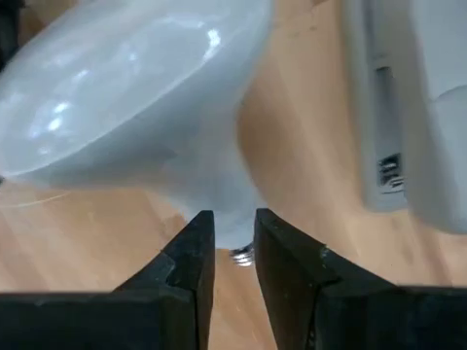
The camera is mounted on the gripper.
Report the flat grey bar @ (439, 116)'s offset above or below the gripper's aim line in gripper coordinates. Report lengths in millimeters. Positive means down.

-36

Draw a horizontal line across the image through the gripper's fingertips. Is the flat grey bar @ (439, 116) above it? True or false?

True

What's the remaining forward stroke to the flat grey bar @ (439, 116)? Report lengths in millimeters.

15

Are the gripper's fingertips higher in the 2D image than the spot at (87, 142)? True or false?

False

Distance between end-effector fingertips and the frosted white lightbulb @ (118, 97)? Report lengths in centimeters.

5.7

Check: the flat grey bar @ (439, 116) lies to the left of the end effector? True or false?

False

